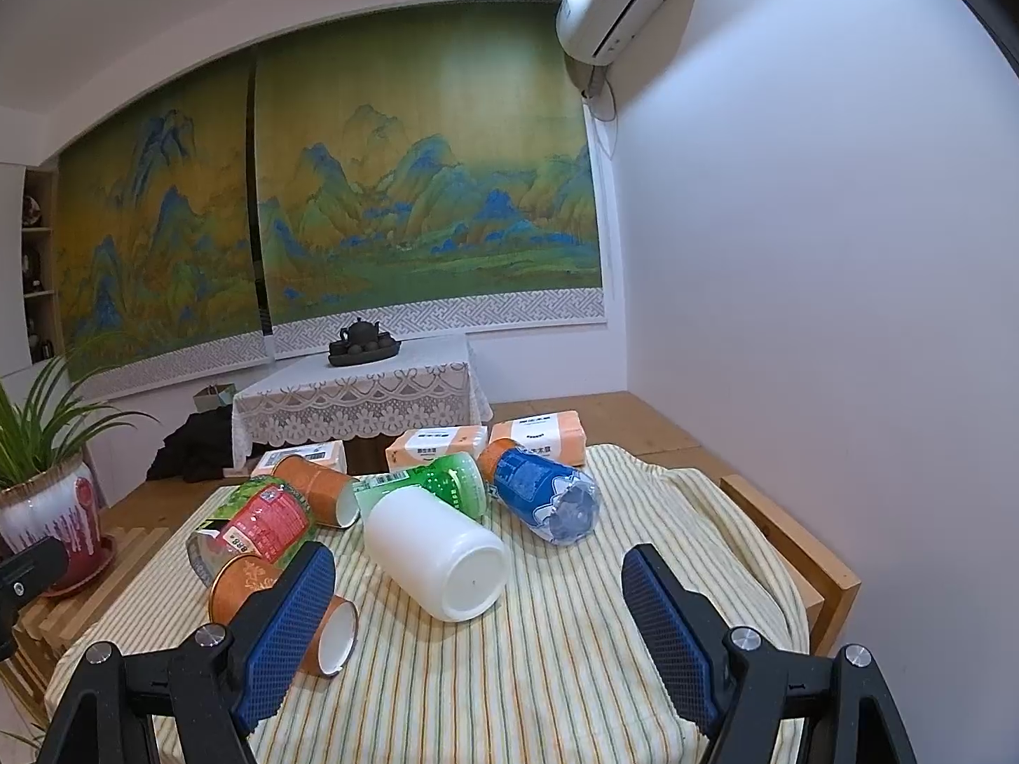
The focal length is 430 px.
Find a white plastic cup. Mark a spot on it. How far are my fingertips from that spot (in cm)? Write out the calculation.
Where the fingertips would meet: pixel (480, 549), depth ≈ 12.9 cm
White plastic cup: pixel (445, 559), depth ≈ 26.2 cm
Ahead = object depth − fingertip depth = 26.2 − 12.9 = 13.3 cm
Right of the fingertips ≈ -2.1 cm
Down from the fingertips ≈ 4.5 cm
Distance = √(ahead² + right² + down²) = √(13.3² + (-2.1)² + 4.5²) = 14.2 cm
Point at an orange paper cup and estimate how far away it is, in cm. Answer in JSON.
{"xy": [328, 490], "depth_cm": 40.6}
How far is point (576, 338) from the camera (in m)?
1.835
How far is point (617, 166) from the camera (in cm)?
153.9
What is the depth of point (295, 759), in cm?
17.6
